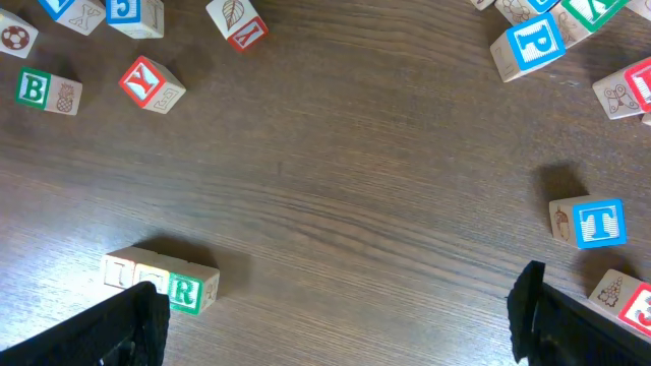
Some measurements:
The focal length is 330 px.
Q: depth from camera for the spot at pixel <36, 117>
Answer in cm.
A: Depth: 30.4 cm.
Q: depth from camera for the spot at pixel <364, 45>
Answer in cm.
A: Depth: 26.2 cm.
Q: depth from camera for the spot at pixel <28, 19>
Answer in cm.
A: Depth: 30.1 cm.
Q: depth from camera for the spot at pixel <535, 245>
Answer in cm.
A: Depth: 25.2 cm.
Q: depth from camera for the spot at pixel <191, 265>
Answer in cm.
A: Depth: 28.2 cm.
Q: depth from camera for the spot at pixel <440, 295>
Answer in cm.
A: Depth: 26.3 cm.
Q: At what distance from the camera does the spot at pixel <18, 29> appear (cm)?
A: It's 28.9 cm away.
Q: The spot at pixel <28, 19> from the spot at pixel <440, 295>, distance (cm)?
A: ~43.8 cm
